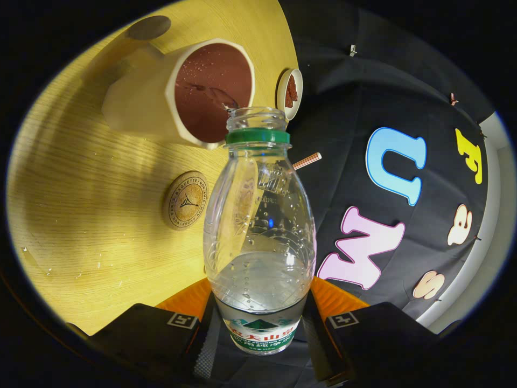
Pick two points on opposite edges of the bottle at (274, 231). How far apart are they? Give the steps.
True size ≈ 5.8 cm
Endpoints: (204, 231), (314, 231)
Apparent size = 314 − 204 = 110 px
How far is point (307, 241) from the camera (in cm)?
8.7
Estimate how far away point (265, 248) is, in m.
0.079
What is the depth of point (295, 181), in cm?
8.6
